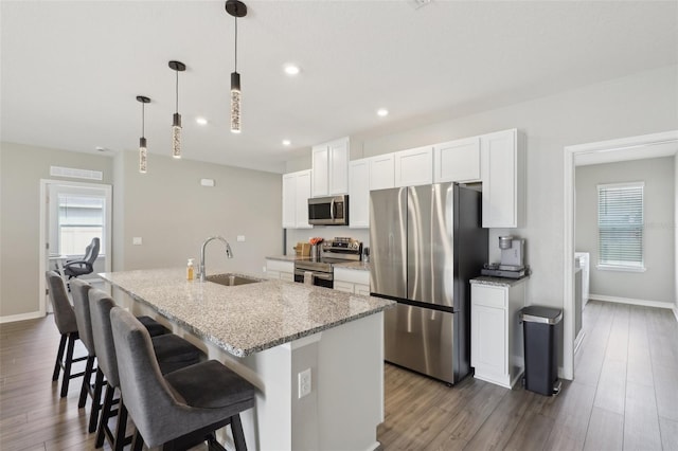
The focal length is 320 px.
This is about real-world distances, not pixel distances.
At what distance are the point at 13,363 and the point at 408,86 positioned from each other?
4754 mm

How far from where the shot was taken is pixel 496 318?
112 inches

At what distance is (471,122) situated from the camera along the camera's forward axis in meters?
3.56

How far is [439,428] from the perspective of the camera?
87.8 inches

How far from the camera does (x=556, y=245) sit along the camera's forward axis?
304 centimetres

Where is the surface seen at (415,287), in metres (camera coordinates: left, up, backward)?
(-0.73, -0.59, -3.10)

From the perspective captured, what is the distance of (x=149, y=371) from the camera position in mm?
1260

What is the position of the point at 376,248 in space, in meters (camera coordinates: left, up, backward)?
(-0.40, -0.24, -3.44)

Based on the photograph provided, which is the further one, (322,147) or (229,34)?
(322,147)

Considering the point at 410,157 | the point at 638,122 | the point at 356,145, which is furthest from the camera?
the point at 356,145

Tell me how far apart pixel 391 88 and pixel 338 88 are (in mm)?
473

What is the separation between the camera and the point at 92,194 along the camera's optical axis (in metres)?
5.53

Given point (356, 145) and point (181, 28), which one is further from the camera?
point (356, 145)

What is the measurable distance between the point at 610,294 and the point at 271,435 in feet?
22.2

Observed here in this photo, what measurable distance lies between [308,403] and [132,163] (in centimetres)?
517

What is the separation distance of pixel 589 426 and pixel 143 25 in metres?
3.93

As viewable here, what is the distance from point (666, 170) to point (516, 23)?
17.5 ft

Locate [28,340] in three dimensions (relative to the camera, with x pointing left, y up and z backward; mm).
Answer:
(3829, -1415, -3988)

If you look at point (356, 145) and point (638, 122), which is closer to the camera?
point (638, 122)

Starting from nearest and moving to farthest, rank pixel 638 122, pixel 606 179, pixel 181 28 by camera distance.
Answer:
pixel 181 28 → pixel 638 122 → pixel 606 179

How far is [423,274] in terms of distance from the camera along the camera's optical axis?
9.97 feet

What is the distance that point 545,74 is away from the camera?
2.63 m

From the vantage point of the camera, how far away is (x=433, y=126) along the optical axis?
12.7 feet
